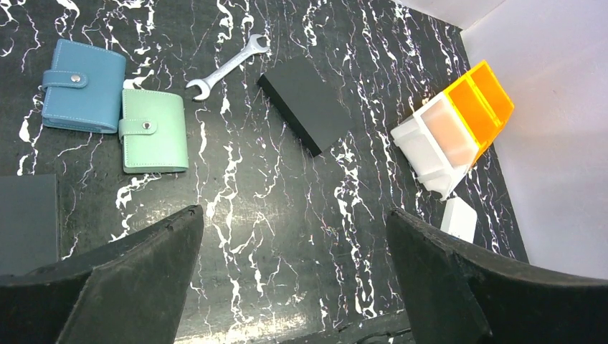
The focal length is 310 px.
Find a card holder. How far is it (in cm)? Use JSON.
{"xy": [153, 122], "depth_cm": 38.9}
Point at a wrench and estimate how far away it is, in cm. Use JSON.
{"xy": [206, 84], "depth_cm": 46.3}
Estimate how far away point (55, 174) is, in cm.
32.9
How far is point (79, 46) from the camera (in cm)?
37.7
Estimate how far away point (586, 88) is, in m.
0.67
